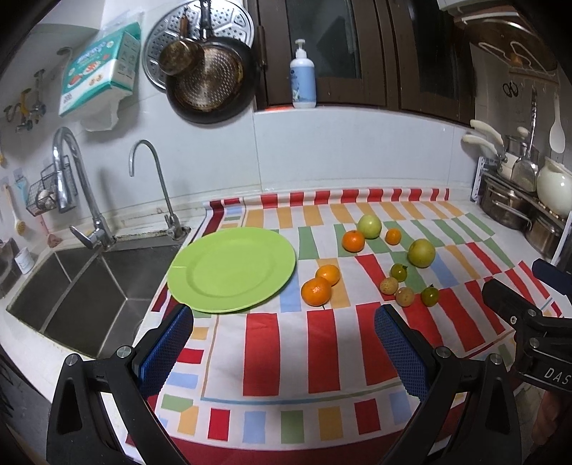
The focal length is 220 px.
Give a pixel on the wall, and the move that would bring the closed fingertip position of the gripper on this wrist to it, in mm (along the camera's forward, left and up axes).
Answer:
[205,146], offset (358, 194, 277)

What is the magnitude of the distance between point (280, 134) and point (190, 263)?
358 millimetres

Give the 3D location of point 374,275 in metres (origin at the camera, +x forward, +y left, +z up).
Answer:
(0.328, -0.145, -0.052)

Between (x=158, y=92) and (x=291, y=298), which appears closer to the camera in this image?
(x=291, y=298)

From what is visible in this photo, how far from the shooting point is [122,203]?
0.55 m

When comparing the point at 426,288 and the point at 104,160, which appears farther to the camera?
the point at 104,160

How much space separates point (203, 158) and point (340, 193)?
1.195 feet

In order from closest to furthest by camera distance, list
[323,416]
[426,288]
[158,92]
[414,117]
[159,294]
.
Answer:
[323,416]
[426,288]
[159,294]
[158,92]
[414,117]

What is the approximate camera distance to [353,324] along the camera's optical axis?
0.846ft

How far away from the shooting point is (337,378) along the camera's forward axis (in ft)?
0.65

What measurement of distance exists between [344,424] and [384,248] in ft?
1.03

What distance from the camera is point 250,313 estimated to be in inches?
11.35

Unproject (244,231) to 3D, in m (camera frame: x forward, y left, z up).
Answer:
(0.443, 0.078, 0.023)

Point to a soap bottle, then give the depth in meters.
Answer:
[303,77], 0.407 meters

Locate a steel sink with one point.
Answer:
[72, 286]

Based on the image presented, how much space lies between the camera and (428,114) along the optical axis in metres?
0.49

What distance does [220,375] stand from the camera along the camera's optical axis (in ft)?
0.69

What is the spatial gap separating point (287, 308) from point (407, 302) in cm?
16.6

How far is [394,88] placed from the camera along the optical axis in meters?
0.46

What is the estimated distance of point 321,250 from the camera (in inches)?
15.66

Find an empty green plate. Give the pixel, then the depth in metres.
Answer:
(231, 269), 0.365 metres
